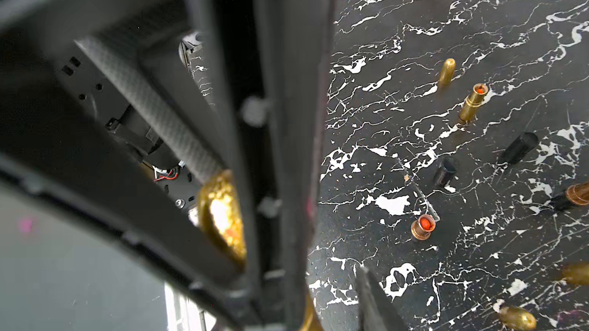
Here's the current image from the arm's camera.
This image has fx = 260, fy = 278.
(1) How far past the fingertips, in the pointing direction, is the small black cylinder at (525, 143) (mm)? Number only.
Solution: 203
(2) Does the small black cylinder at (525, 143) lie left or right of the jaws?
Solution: right
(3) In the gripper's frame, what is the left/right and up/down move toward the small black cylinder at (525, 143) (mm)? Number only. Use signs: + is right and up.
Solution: 250, -53
